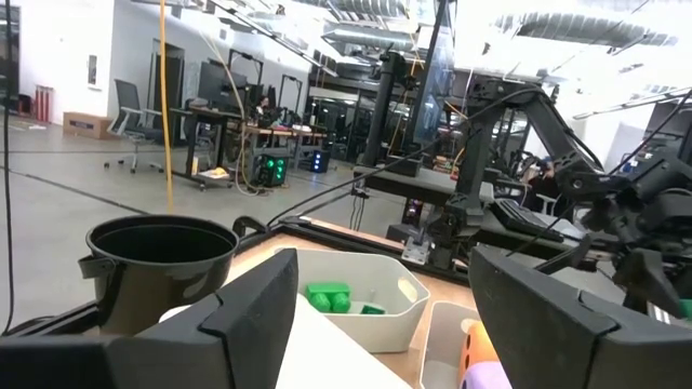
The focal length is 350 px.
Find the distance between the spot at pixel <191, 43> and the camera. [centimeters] 526
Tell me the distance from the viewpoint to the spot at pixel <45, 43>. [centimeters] 510
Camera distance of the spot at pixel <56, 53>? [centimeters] 513
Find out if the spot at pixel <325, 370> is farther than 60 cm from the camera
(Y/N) N
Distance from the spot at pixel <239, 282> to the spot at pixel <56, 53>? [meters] 6.98
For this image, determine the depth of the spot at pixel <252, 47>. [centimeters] 551
